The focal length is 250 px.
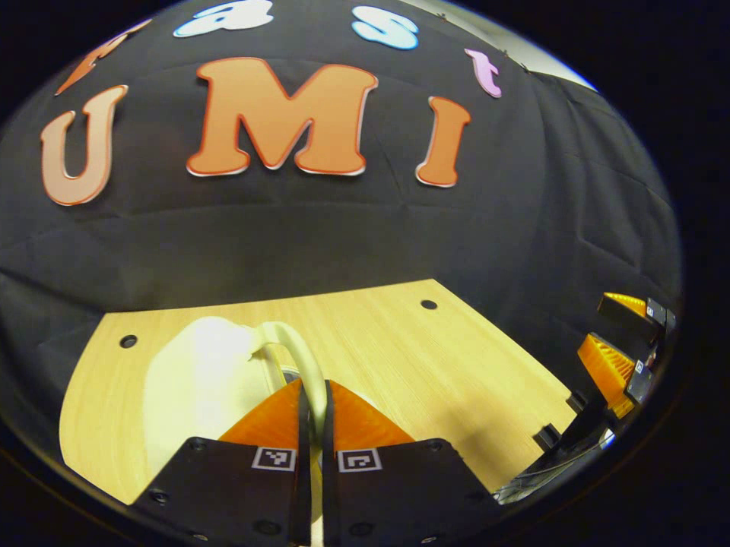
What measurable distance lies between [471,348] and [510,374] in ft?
0.476

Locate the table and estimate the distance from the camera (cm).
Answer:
(439, 365), 50.0 cm

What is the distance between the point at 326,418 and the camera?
0.093 m

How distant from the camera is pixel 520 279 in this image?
3.245 ft

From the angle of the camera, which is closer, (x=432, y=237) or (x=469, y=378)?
(x=469, y=378)

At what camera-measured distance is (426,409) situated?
1.277 ft

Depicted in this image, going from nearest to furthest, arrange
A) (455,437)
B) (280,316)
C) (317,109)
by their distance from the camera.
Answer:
(455,437), (317,109), (280,316)

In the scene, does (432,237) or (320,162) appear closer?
(320,162)

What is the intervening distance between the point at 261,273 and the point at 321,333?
23.1cm

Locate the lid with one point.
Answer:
(195,379)

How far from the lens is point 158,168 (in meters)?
0.299

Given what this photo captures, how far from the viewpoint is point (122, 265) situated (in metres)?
0.363

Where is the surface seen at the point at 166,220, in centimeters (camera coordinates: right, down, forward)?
(-41.6, -13.5, 37.4)

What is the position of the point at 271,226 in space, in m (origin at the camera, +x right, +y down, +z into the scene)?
(-0.209, -0.125, 0.510)

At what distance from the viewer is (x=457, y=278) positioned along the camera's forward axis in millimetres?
957

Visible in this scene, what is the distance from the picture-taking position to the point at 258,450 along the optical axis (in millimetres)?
56

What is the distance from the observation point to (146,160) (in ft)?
0.895

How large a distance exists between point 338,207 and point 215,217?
286 millimetres

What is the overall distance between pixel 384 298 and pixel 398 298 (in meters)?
0.049
